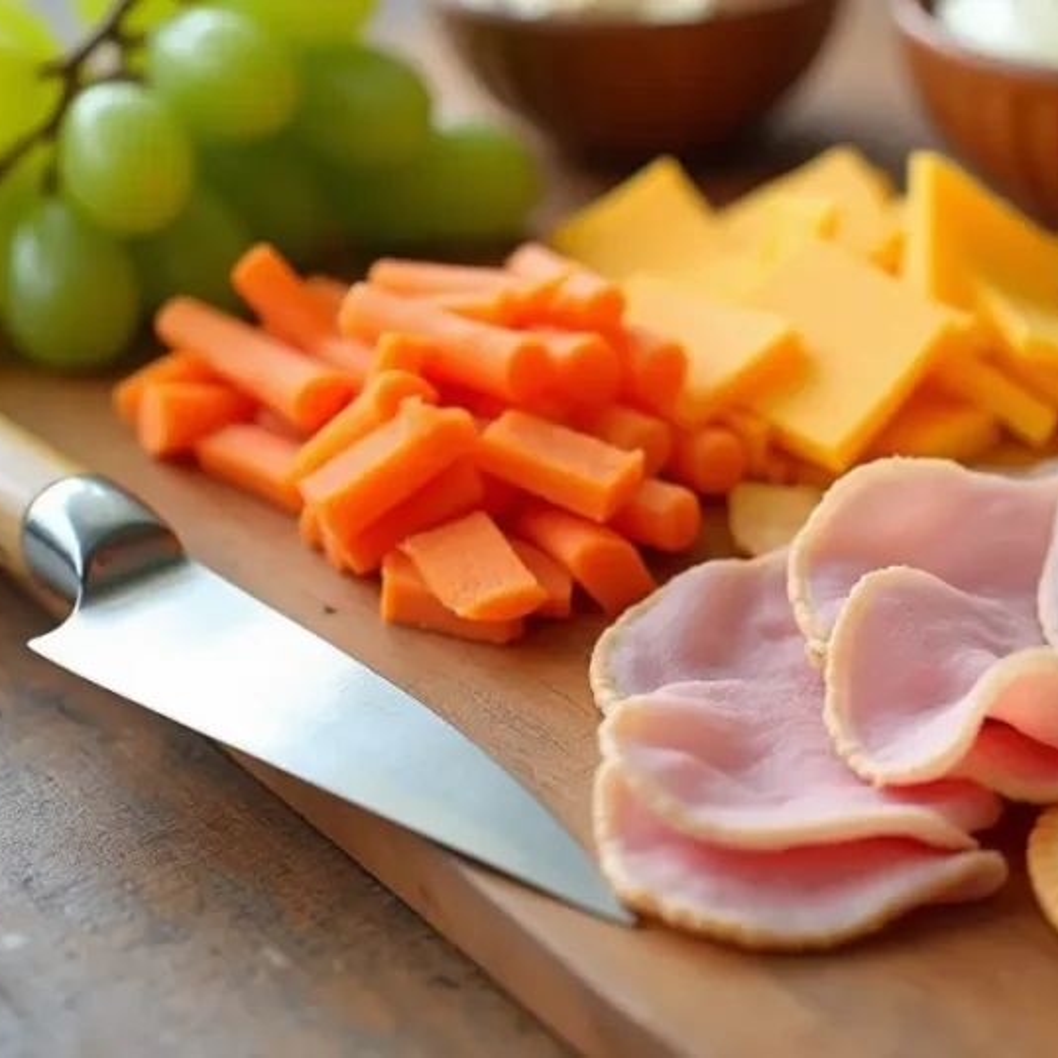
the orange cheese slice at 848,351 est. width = 0.045 metres
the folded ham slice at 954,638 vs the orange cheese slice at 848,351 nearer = The folded ham slice
